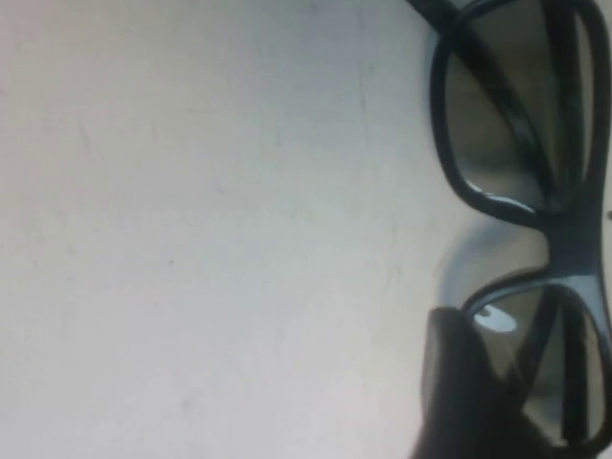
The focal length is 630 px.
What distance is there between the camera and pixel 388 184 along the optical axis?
0.675 feet

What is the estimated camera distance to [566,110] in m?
0.194

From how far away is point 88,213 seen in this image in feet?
0.668

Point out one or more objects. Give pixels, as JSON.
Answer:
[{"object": "glasses", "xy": [542, 185]}]

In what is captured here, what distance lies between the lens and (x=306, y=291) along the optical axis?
21.3 centimetres

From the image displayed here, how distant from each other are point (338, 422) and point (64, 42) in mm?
153

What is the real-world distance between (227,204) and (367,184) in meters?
0.046

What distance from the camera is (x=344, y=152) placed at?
8.01 inches

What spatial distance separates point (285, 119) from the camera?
20.1cm

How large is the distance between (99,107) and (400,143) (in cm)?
9.4

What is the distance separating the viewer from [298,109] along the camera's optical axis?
0.200 meters

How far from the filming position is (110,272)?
20.9cm

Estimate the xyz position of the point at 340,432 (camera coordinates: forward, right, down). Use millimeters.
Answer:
(225, 12, 72)

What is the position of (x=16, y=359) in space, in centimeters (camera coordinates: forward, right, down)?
(21.5, -9.7, 4.4)

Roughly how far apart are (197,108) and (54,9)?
50 mm
